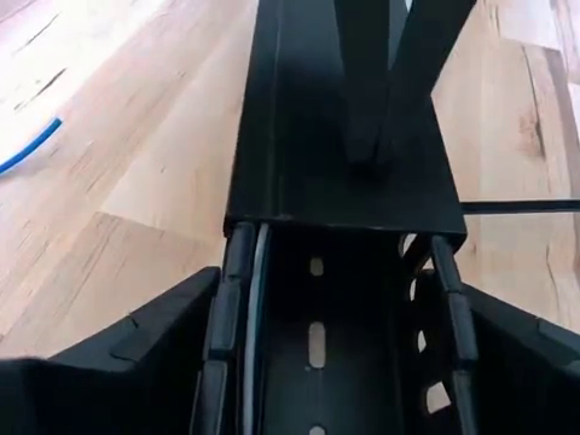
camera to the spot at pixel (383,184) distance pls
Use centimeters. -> 9.5
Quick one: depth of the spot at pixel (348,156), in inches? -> 3.9
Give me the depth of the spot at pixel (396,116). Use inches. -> 3.9
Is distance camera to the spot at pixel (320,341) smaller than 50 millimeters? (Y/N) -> N.
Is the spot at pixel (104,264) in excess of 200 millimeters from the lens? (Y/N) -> N.
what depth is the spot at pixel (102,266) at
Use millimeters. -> 133
